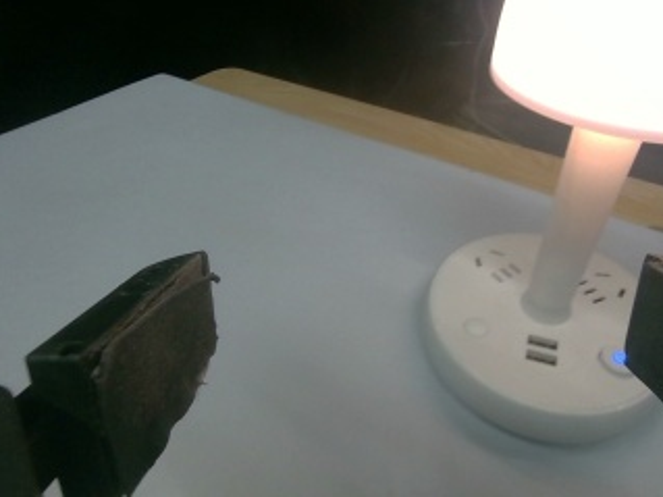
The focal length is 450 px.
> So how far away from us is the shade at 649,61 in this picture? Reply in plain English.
Its depth is about 10.6 centimetres.
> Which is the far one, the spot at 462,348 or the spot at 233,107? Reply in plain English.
The spot at 233,107 is further.
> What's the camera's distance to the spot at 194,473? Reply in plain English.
20.0 centimetres or so.
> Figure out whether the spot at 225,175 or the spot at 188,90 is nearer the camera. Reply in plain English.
That's the spot at 225,175.
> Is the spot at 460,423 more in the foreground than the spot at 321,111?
yes
